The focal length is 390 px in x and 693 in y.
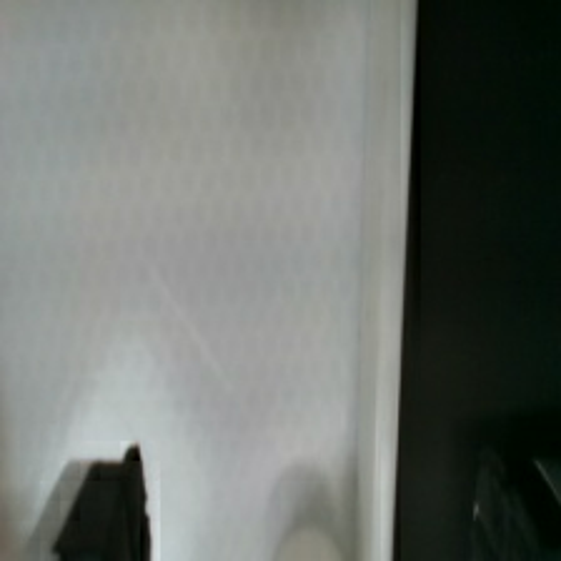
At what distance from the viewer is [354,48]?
0.144 metres

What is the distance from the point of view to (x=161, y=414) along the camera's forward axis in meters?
0.163

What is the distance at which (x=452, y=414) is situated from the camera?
174 mm

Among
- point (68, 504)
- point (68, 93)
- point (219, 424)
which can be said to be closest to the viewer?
point (68, 504)

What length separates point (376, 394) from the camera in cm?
17.0

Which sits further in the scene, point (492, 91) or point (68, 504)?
point (492, 91)

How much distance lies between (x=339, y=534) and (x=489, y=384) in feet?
0.250

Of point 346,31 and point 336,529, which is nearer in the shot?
point 346,31

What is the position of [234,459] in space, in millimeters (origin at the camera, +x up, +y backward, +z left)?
(-44, -169, 22)

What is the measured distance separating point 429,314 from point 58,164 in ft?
0.481

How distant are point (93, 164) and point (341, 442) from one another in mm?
117

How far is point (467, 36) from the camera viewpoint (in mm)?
147

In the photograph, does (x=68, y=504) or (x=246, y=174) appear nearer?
(x=68, y=504)

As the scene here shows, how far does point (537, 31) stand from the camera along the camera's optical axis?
0.149m

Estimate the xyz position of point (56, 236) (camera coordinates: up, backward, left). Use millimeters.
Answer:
(8, -147, 84)

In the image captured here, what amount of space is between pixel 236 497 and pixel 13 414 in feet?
0.299

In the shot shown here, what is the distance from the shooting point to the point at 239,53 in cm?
14.1

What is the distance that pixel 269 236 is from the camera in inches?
6.04

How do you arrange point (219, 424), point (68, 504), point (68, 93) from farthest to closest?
1. point (219, 424)
2. point (68, 93)
3. point (68, 504)

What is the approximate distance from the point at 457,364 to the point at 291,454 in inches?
2.92

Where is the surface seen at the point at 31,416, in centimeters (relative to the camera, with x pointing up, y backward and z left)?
(-3.2, -15.9, 10.1)

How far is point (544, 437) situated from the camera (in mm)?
181

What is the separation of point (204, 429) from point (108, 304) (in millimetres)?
47
